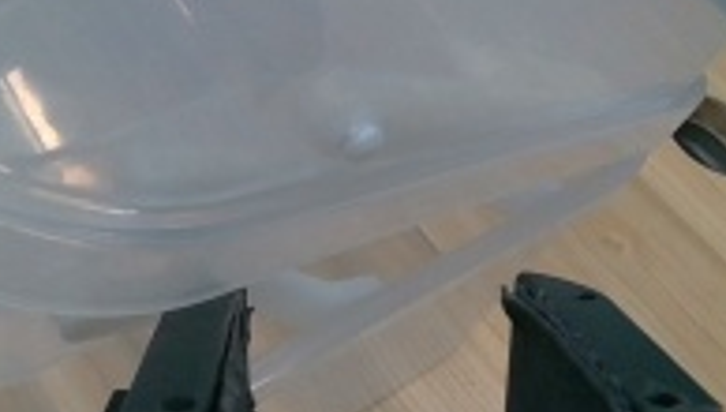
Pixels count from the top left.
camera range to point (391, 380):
0.25 m.
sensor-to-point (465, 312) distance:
0.27 m.
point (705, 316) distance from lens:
0.31 m.
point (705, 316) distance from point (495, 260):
0.09 m.
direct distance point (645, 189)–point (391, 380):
0.15 m.
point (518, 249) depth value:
0.29 m.
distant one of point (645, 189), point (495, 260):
Point (645, 189).
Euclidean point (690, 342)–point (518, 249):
0.07 m.
